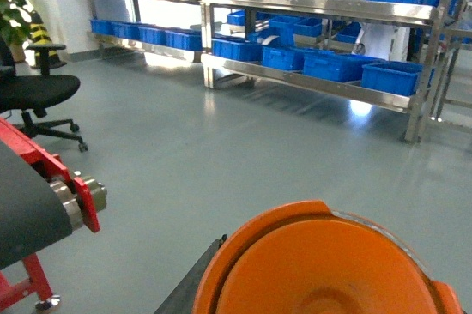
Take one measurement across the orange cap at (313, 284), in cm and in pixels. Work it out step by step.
True size ~ 5.4 cm
Endpoints: (199, 284), (446, 284)
Size in the image = 446 - 199 = 247 px
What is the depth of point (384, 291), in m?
0.065
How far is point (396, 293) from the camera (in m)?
0.066
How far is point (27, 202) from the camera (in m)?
0.495
